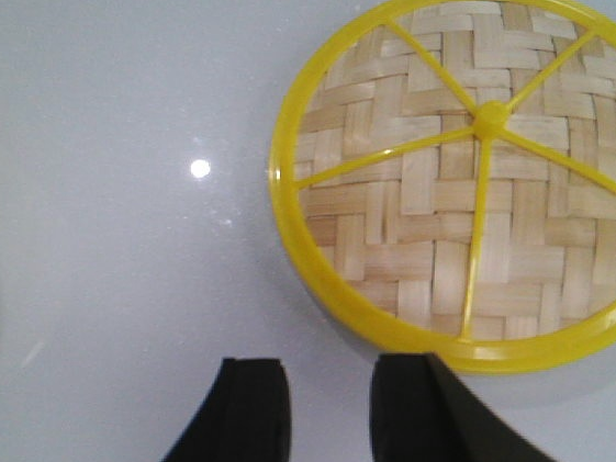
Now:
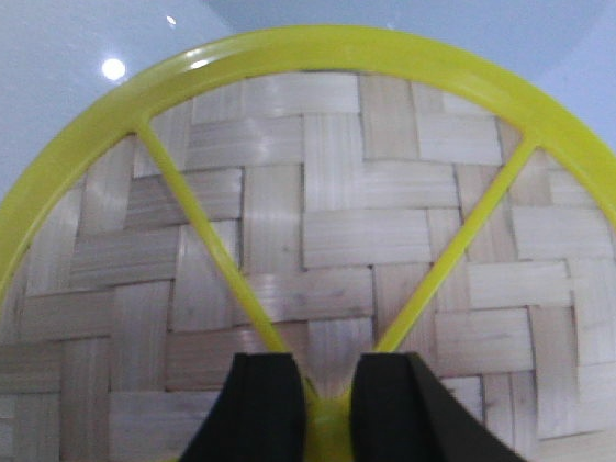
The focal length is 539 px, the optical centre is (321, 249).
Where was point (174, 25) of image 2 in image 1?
out of view
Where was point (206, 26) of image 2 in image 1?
out of view
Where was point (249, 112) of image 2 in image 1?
out of view
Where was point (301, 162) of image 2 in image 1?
out of view
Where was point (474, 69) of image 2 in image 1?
out of view
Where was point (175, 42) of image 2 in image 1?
out of view
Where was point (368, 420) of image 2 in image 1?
on the gripper
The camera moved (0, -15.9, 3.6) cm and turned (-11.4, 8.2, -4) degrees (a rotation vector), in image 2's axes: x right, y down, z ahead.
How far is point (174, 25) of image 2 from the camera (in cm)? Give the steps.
In image 1: out of view, so can't triangulate
Depth ≈ 26.7 cm
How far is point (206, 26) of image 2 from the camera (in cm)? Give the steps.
In image 1: out of view, so can't triangulate
Depth ≈ 26.8 cm
